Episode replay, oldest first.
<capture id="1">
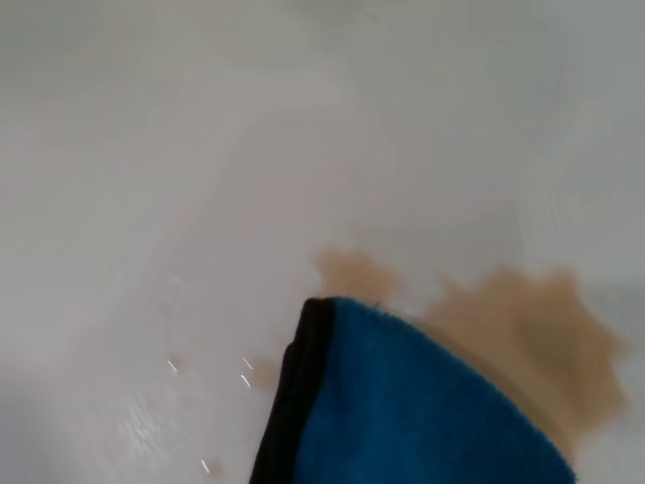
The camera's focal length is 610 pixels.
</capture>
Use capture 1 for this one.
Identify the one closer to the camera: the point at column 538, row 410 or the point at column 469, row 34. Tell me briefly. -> The point at column 538, row 410, I think.
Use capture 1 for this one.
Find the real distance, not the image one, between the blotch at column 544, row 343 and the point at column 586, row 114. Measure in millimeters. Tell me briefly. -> Around 86 mm, point to point.
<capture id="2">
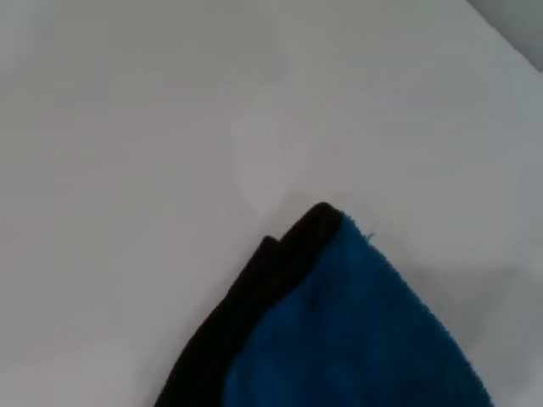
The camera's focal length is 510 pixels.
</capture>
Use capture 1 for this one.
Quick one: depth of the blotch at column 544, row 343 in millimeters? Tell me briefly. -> Approximately 207 mm.
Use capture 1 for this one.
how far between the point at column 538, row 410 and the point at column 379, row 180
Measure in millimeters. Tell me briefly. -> Best guess: 95 mm.
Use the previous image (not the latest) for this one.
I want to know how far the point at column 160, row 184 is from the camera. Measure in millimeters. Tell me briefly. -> 220 mm, roughly.
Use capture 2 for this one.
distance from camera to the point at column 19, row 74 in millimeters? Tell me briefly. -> I'd estimate 191 mm.
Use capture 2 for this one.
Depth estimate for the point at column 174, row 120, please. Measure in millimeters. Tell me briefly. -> The camera is 198 mm from the point at column 174, row 120.
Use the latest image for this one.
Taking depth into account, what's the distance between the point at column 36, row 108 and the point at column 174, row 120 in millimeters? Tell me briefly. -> I'd say 49 mm.
